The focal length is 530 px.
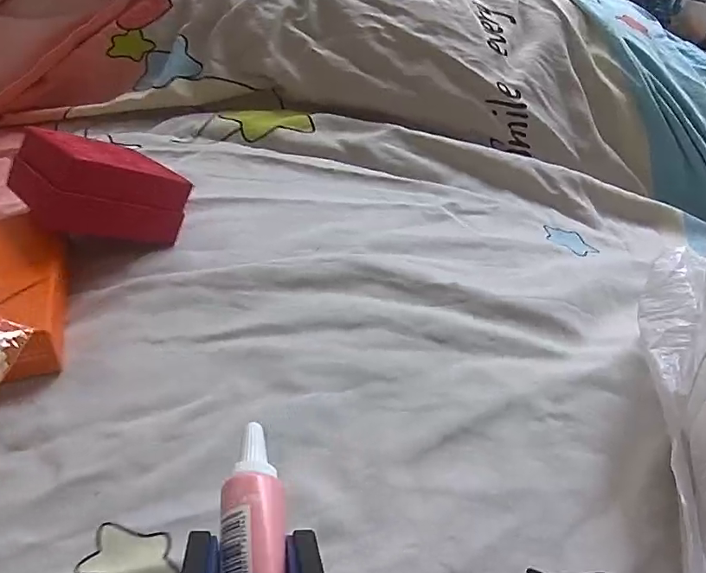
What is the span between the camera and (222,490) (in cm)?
11.5

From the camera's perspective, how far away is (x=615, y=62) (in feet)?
1.24

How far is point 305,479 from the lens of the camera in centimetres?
15.6

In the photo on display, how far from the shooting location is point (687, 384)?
0.15 metres

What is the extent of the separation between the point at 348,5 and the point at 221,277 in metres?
0.26

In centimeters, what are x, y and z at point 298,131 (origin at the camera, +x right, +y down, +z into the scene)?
(-3.3, -10.5, 34.7)

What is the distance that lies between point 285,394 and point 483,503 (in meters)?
0.08

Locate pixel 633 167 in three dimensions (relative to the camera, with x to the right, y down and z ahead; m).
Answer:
(0.221, -0.104, 0.371)

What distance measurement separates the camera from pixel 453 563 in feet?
0.45

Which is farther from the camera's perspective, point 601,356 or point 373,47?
point 373,47

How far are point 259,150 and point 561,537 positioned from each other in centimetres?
28.2

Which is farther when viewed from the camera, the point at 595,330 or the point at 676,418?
the point at 595,330

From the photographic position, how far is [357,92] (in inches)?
14.12

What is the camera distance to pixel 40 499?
0.447ft

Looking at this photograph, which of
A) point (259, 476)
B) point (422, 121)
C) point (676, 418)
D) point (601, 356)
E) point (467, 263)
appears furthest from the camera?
point (422, 121)

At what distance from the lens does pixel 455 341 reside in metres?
0.21

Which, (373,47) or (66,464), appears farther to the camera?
(373,47)

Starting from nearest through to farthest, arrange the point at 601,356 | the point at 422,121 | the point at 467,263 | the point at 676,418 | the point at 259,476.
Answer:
the point at 259,476, the point at 676,418, the point at 601,356, the point at 467,263, the point at 422,121

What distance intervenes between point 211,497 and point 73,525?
1.75 inches

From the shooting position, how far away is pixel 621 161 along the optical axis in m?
0.37

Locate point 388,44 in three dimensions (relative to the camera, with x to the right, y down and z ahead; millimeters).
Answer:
(32, -176, 357)

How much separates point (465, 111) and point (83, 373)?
11.55 inches

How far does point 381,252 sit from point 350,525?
0.14 m
